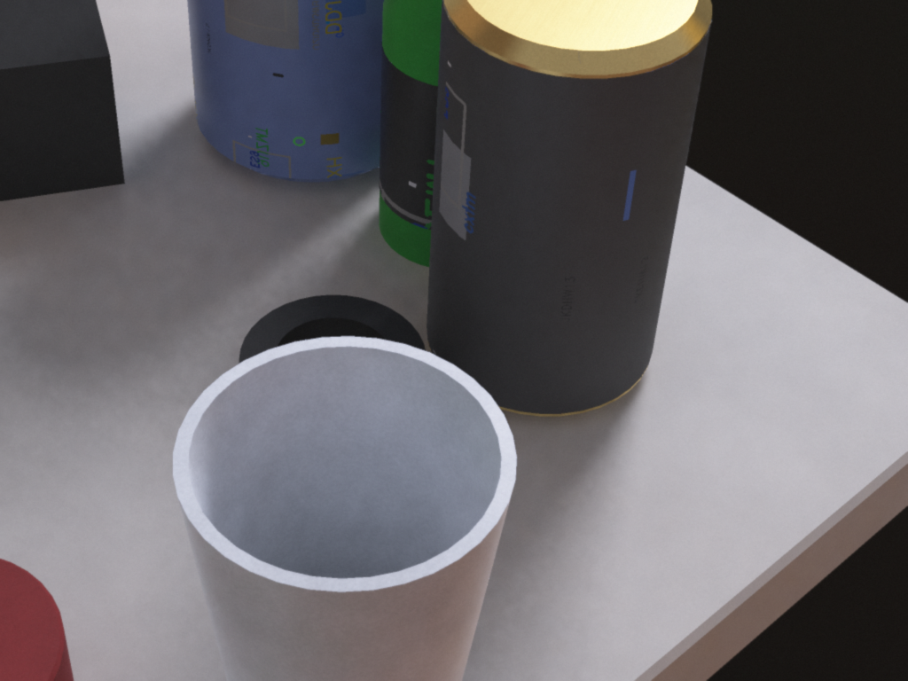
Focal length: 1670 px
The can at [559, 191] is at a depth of 40.9 centimeters.
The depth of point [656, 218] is 42.8 centimeters.
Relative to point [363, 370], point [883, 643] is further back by 66.8 centimeters.
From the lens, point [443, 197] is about 43.6 centimeters away.
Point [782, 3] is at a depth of 84.3 centimeters.
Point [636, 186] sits 41.3 centimeters from the camera.
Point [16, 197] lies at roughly 52.7 centimeters from the camera.
